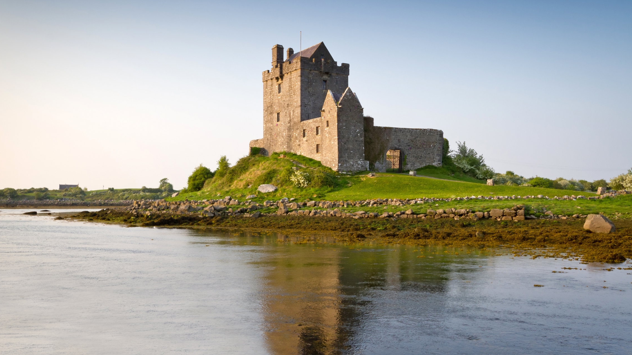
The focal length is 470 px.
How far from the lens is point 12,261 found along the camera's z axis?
638 inches

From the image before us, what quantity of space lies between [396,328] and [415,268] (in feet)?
19.5

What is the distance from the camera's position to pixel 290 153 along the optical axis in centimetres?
4946

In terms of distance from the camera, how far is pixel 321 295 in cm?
1023

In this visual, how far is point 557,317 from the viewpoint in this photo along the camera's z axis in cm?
849

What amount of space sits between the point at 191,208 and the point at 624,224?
30.8 meters

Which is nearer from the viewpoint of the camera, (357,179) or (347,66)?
(357,179)

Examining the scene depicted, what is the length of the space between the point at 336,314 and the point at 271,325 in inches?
51.4

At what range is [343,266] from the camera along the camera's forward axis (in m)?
13.9

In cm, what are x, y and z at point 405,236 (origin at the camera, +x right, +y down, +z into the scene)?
(413, 271, 2176)

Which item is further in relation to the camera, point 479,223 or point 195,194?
point 195,194

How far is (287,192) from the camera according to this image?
40587mm

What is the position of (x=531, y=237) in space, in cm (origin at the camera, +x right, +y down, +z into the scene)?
(890, 249, 1963)

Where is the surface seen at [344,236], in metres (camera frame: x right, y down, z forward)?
(1.38, 2.83, 22.75)

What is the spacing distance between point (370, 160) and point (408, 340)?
38.8 m

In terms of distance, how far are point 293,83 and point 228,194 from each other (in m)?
13.6

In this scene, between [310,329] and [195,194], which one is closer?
[310,329]

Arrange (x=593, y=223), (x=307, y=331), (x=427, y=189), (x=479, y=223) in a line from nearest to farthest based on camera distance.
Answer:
(x=307, y=331), (x=593, y=223), (x=479, y=223), (x=427, y=189)

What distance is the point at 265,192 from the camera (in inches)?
1667

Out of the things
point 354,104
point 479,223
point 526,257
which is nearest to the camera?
point 526,257

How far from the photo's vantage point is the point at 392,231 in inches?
910

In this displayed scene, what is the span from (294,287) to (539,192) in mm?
25757

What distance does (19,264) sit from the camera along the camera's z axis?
50.5 feet
